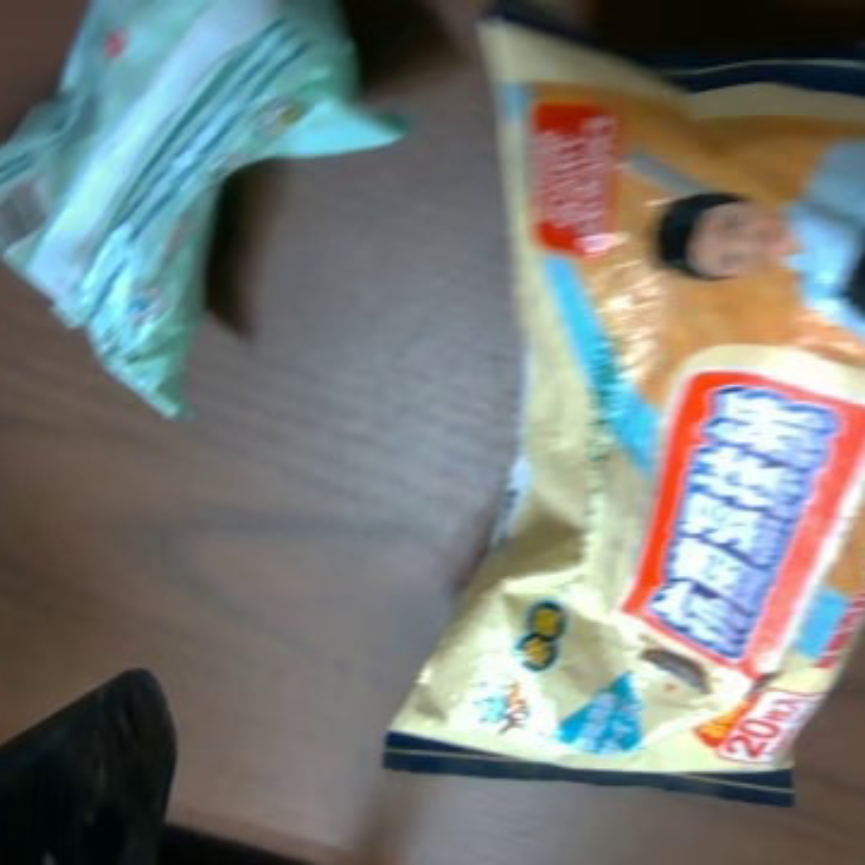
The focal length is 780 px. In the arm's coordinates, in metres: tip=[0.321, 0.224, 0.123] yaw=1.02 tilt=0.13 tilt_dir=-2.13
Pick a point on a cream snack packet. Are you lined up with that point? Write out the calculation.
Cream snack packet: at (789, 217)
Where the gripper would land: (591, 422)
Error right in the picture ≈ 0.037 m
Error up in the picture ≈ 0.047 m
Picture right, in the arm's axes = (cos(yaw), sin(yaw)) = (cos(1.02), sin(1.02)) = (0.523, 0.852)
Picture up, in the arm's axes = (-sin(yaw), cos(yaw)) = (-0.852, 0.523)
Move = error right × picture right + error up × picture up = 0.037 × (0.523, 0.852) + 0.047 × (-0.852, 0.523) = (-0.021, 0.056) m
Target = tip + move = (0.321, 0.224) + (-0.021, 0.056) = (0.300, 0.280) m
Distance to move = √((-0.021)² + 0.056²) = 0.060 m
Lined up (within 0.02 m)? 0.060 ≥ 0.02, so no
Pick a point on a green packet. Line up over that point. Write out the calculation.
Green packet: at (205, 82)
Where the gripper would land: (591, 422)
Error right in the picture ≈ -0.080 m
Error up in the picture ≈ 0.071 m
Picture right, in the arm's axes = (cos(yaw), sin(yaw)) = (cos(1.02), sin(1.02)) = (0.523, 0.852)
Picture up, in the arm's axes = (-sin(yaw), cos(yaw)) = (-0.852, 0.523)
Move = error right × picture right + error up × picture up = -0.080 × (0.523, 0.852) + 0.071 × (-0.852, 0.523) = (-0.102, -0.031) m
Target = tip + move = (0.321, 0.224) + (-0.102, -0.031) = (0.219, 0.193) m
Distance to move = √((-0.102)² + (-0.031)²) = 0.107 m
Lined up to begin with (within 0.02 m)? 0.107 ≥ 0.02, so no
